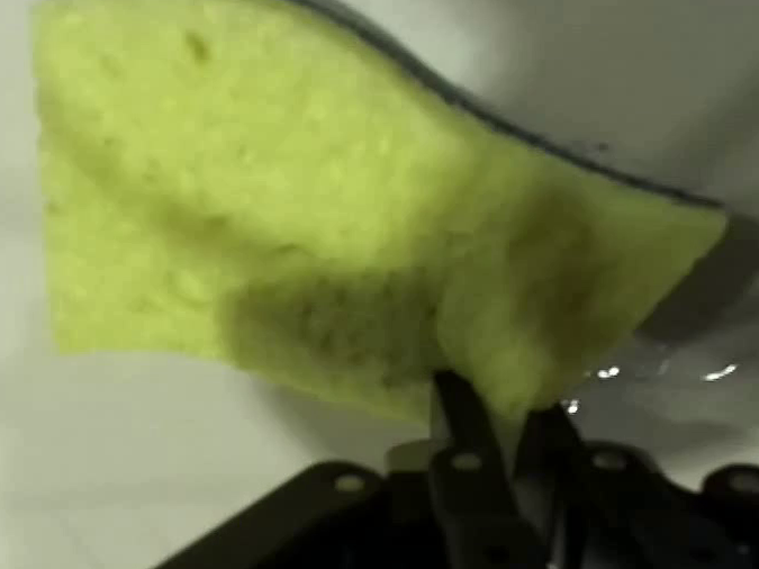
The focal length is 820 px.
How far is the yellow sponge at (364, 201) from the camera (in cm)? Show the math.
Physical size ≈ 7.2 cm
Opposite edges: (321, 399), (398, 46)
Size in pixels = √((398 - 321)² + (399 - 46)²) = 361 px
Depth = focal length × physical size / size in pixels = 820 × 7.2 / 361 = 16.4 cm
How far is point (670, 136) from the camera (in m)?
0.142
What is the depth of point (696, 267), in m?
0.152
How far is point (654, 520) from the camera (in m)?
0.105
